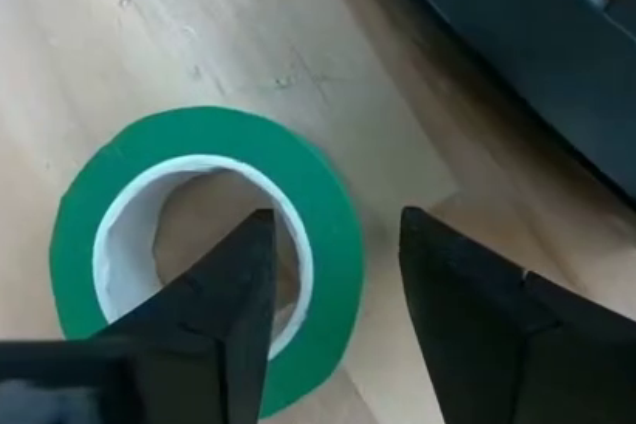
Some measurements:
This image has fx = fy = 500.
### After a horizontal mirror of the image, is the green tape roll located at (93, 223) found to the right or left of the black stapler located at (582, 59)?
right

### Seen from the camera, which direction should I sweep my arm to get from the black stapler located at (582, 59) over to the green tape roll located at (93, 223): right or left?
left

